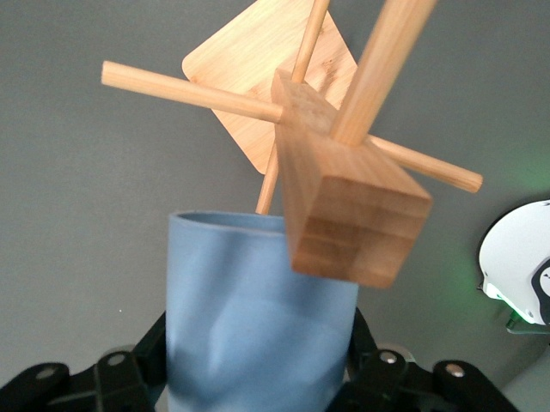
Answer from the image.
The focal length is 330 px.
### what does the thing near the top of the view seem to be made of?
it looks like it's made of light-coloured wood.

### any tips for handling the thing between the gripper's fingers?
hold the blue cup gently but firmly, and keep it clear of the pegs as you move it.

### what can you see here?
a blue cup, a peg rack, a white object and black gripper fingers

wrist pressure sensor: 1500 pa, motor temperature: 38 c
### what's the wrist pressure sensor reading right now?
the wrist pressure sensor reads 1500 pa.

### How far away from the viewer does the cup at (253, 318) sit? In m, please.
0.097 m.

